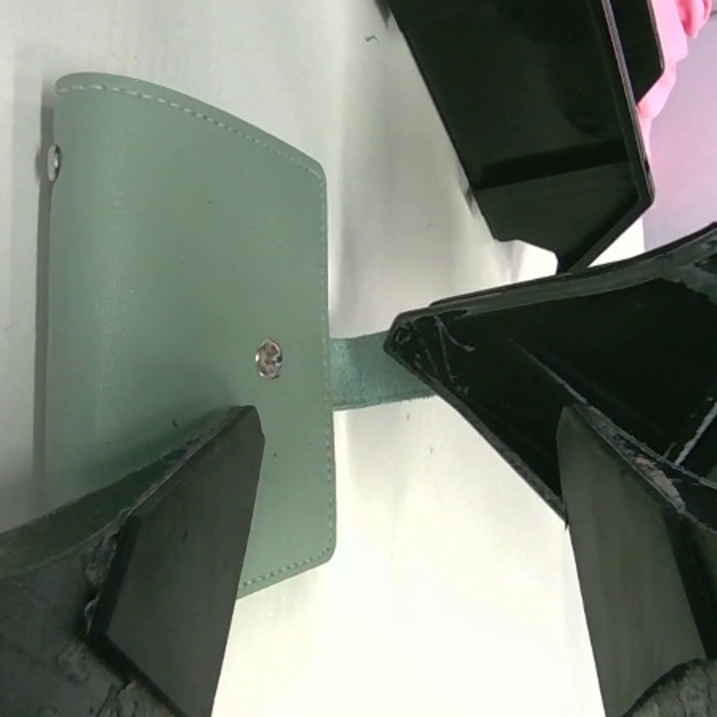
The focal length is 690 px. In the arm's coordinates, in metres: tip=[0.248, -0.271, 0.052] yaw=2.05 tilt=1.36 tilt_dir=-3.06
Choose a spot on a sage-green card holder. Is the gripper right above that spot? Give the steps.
Sage-green card holder: at (186, 220)
Spot straight below the gripper: (285, 430)
Gap right in the image ≈ -0.037 m
Gap up in the image ≈ 0.039 m
Image right, in the arm's axes = (cos(yaw), sin(yaw)) = (cos(2.05), sin(2.05)) = (-0.461, 0.887)
Image up, in the arm's axes = (-sin(yaw), cos(yaw)) = (-0.887, -0.461)
Move = gap right · image right + gap up · image up = -0.037 · (-0.461, 0.887) + 0.039 · (-0.887, -0.461) = (-0.018, -0.051) m
Goal = tip + move = (0.248, -0.271) + (-0.018, -0.051) = (0.230, -0.322) m
Length of the move = √((-0.018)² + (-0.051)²) = 0.054 m
Lined up (within 0.02 m)? 0.054 ≥ 0.02, so no
